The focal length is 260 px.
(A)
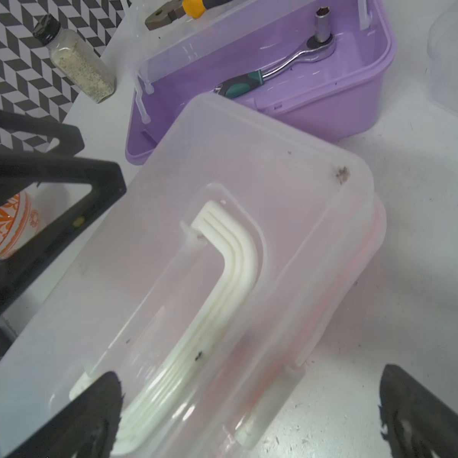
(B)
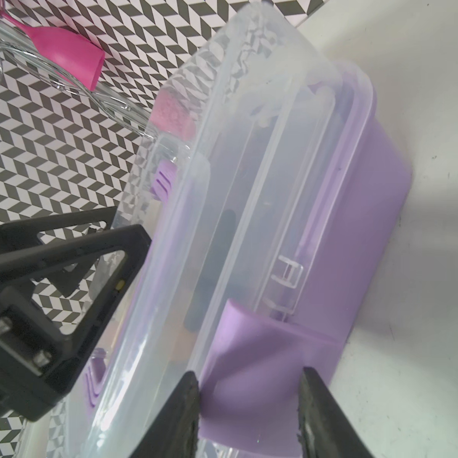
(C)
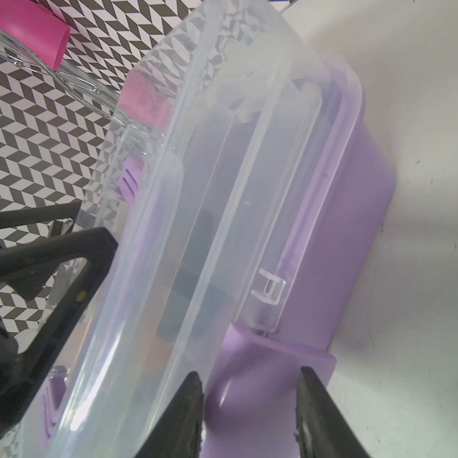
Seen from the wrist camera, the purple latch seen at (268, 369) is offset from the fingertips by 0.5 inches right.
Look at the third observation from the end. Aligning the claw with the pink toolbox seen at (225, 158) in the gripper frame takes 0.1 inches left and 2.2 inches up.
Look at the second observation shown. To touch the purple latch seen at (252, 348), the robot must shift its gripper 0.2 inches right, 0.6 inches up and 0.0 inches back.
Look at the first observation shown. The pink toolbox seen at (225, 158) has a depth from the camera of 5.9 inches.
